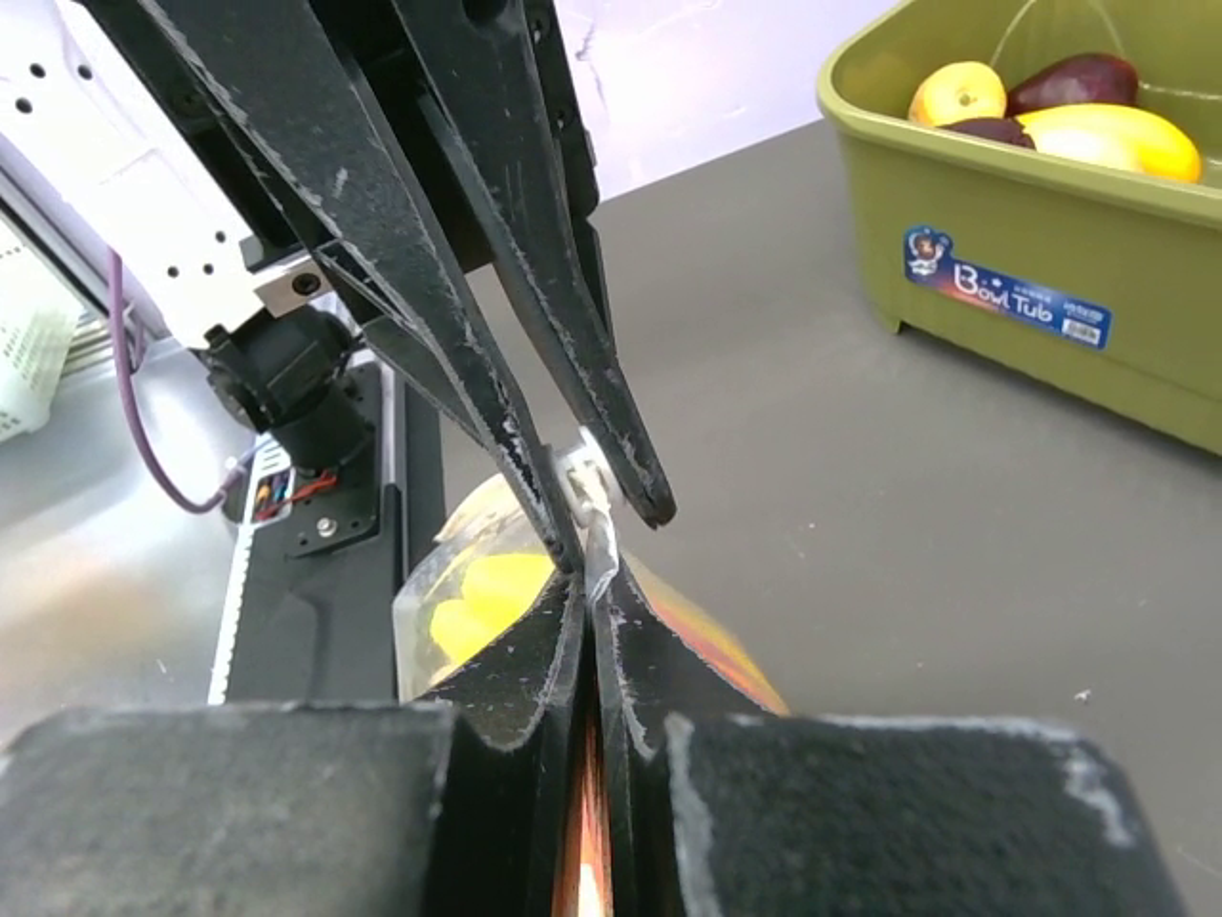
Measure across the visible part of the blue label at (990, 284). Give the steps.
Real span ~ 11.8 cm
Edges: (904, 247), (1108, 334)
Span in pixels = sqrt((1108 - 904)**2 + (334 - 247)**2) = 222 px
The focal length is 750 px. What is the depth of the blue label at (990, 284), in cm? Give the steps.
Depth = focal length * real span / span in pixels = 750 * 11.8 / 222 = 39.9 cm
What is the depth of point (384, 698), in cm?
43.8
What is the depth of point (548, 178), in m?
0.111
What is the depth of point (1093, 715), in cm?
33.2
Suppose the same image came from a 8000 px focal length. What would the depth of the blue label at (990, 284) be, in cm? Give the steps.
Depth = focal length * real span / span in pixels = 8000 * 11.8 / 222 = 425.2 cm
